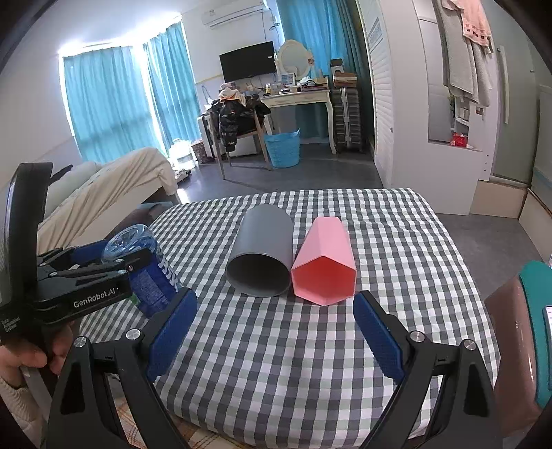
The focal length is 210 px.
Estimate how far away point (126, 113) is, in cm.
229.6
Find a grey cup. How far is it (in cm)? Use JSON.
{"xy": [273, 228], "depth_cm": 23.3}
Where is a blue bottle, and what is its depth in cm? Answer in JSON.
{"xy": [154, 284], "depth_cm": 19.4}
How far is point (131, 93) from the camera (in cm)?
224.6
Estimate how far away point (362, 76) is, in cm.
170.7
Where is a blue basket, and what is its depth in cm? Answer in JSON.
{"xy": [282, 147], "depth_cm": 185.6}
